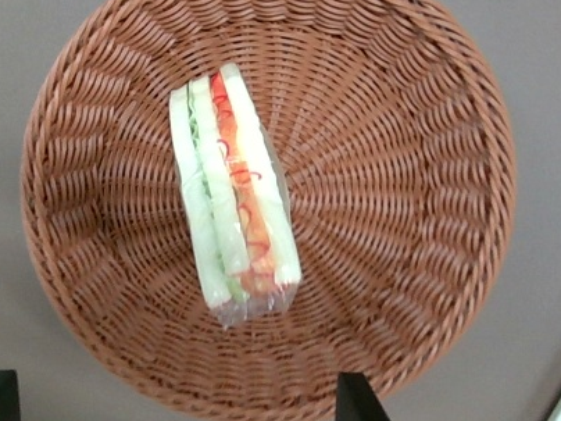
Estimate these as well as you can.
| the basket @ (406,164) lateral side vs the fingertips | right |
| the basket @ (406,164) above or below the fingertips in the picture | above |
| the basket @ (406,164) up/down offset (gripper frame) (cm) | up 4.8 |
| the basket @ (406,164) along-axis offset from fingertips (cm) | 19.9 |
